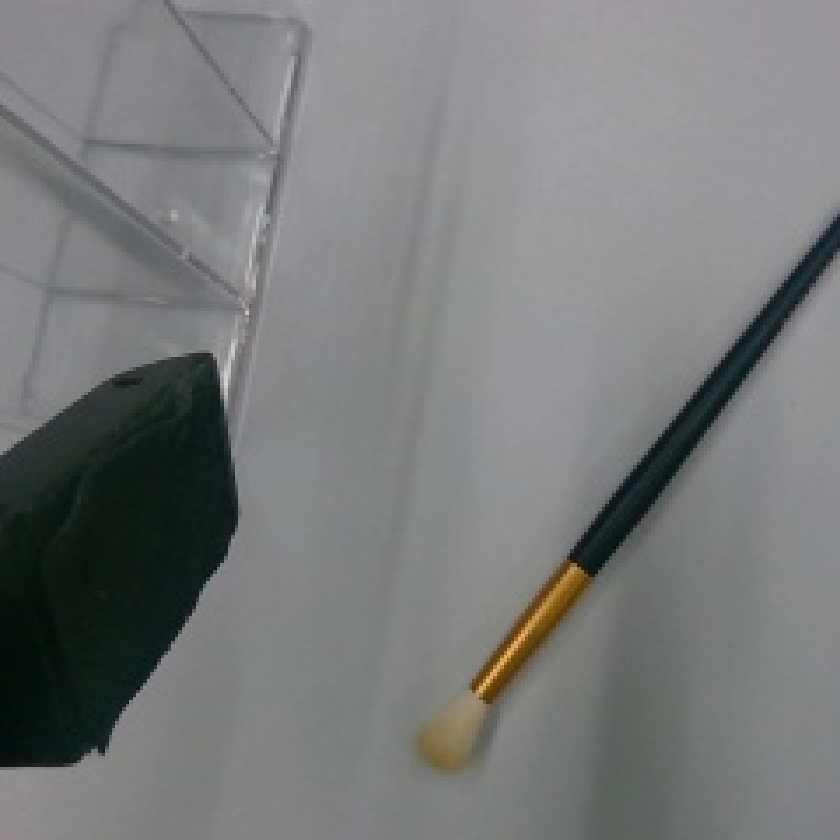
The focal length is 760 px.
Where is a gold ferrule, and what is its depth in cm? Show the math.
Pixel: (565, 586)
Edges: (481, 693), (580, 567)
Size in pixels = sqrt((580 - 481)^2 + (693 - 567)^2) = 160 px
Physical size ≈ 3.5 cm
Distance from the camera = focal length * physical size / size in pixels = 760 * 3.5 / 160 = 16.6 cm
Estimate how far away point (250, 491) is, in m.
0.185
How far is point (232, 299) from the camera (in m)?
0.193
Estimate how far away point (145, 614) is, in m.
0.073
